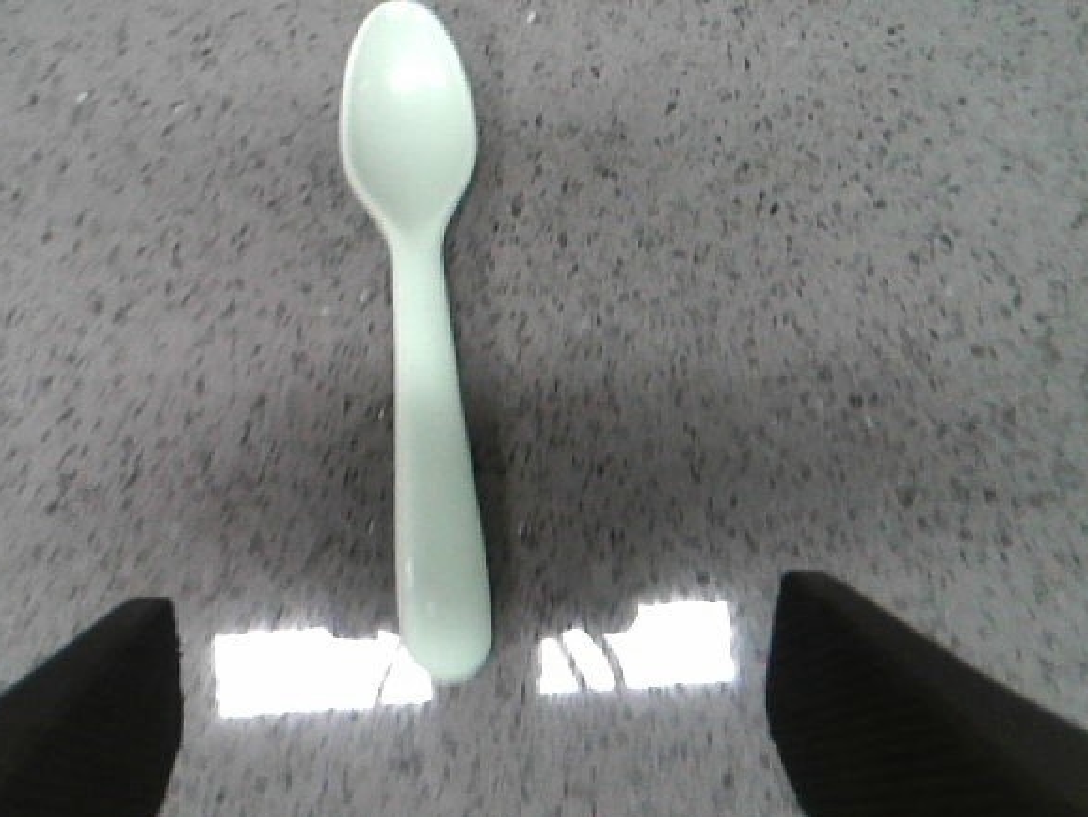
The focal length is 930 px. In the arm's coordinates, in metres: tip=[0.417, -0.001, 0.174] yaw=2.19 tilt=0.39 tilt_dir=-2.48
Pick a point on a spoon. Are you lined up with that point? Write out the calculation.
Spoon: at (426, 433)
Spot straight below the gripper: (469, 543)
Gap right in the image ≈ -0.010 m
Gap up in the image ≈ 0.026 m
Image right, in the arm's axes = (cos(yaw), sin(yaw)) = (cos(2.19), sin(2.19)) = (-0.580, 0.814)
Image up, in the arm's axes = (-sin(yaw), cos(yaw)) = (-0.814, -0.580)
Move = gap right × image right + gap up × image up = -0.010 × (-0.580, 0.814) + 0.026 × (-0.814, -0.580) = (-0.015, -0.023) m
Goal = tip + move = (0.417, -0.001) + (-0.015, -0.023) = (0.402, -0.024) m
Distance to move = √((-0.015)² + (-0.023)²) = 0.027 m
Lined up (within 0.02 m)? 0.027 ≥ 0.02, so no
